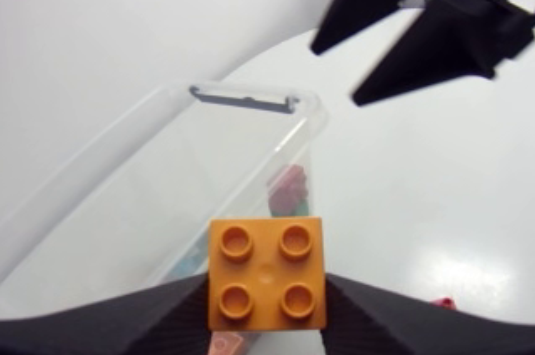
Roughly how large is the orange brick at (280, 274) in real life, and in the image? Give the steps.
Real size ≈ 3.1 cm
Edges: (208, 276), (322, 273)
Apparent size = √((322 - 208)² + (276 - 273)²) = 114 px
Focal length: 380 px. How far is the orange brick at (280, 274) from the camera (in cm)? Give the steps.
Depth = focal length × real size / apparent size = 380 × 3.1 / 114 = 10.3 cm
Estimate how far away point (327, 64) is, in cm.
71.8
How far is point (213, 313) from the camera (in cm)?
9.6
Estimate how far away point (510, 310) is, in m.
0.28
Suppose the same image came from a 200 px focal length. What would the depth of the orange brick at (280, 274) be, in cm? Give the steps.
Depth = focal length × real size / apparent size = 200 × 3.1 / 114 = 5.4 cm
